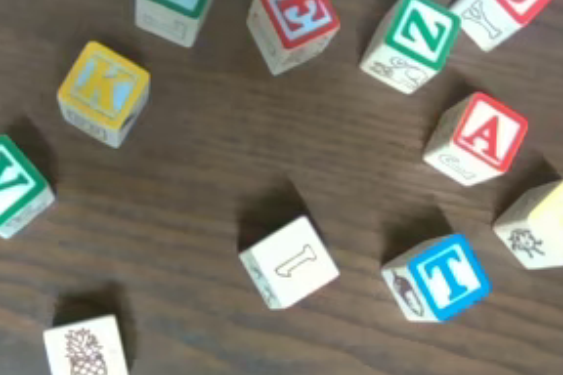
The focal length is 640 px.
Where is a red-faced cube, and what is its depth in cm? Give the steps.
Pixel: (294, 20)
Endpoints: (255, 40), (328, 3)
Span in the image = √((328 − 255)² + (40 − 3)²) = 82 px
Actual span ≈ 3.7 cm
Distance = focal length × actual span ÷ span in the image = 640 × 3.7 ÷ 82 = 28.9 cm
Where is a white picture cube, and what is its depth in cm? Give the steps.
Pixel: (290, 264)
Endpoints: (257, 284), (324, 244)
Span in the image = √((324 − 257)² + (284 − 244)²) = 78 px
Actual span ≈ 3.4 cm
Distance = focal length × actual span ÷ span in the image = 640 × 3.4 ÷ 78 = 27.9 cm
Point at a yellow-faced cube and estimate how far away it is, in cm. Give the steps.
Pixel: (102, 94)
Endpoints: (68, 73), (137, 114)
Span in the image = √((137 − 68)² + (114 − 73)²) = 80 px
Actual span ≈ 3.4 cm
Distance = focal length × actual span ÷ span in the image = 640 × 3.4 ÷ 80 = 27.2 cm
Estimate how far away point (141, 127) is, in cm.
30.3
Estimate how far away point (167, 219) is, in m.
0.30
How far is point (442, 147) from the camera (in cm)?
29.6
